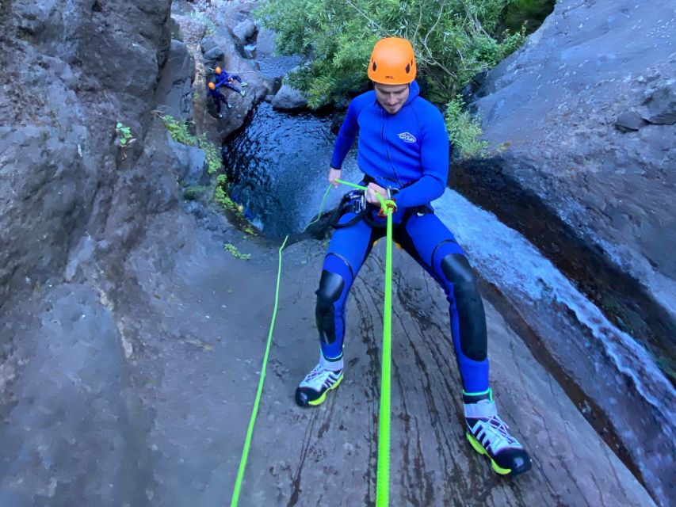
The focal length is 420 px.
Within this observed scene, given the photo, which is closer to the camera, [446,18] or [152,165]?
[152,165]

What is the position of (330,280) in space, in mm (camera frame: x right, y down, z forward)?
(-40, 155, 2365)

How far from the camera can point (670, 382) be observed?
306 centimetres

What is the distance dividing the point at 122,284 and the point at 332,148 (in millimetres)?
5768

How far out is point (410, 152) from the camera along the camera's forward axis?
2.57 meters

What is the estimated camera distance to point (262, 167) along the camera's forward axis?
7.78m

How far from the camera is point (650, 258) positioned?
10.9ft

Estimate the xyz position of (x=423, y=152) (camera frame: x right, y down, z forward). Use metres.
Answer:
(0.51, -0.60, 2.48)

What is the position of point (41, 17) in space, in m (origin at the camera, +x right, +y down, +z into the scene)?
(-2.15, -1.71, 3.03)

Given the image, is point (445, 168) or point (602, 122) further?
point (602, 122)

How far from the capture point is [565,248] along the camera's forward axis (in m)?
3.98

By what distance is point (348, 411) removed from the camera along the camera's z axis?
250cm

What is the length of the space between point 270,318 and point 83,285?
1305 millimetres

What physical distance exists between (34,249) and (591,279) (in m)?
4.23

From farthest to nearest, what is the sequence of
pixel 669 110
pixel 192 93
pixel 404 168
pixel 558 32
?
pixel 192 93, pixel 558 32, pixel 669 110, pixel 404 168

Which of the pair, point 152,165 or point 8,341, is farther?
point 152,165

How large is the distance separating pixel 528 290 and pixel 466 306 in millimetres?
1934

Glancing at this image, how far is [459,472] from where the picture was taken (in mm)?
2199

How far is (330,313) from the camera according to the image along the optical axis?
92.9 inches

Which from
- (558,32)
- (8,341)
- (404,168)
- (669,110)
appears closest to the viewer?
(8,341)

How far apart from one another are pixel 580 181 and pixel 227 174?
5654 mm

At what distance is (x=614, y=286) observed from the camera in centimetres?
354

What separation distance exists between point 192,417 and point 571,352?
292 centimetres
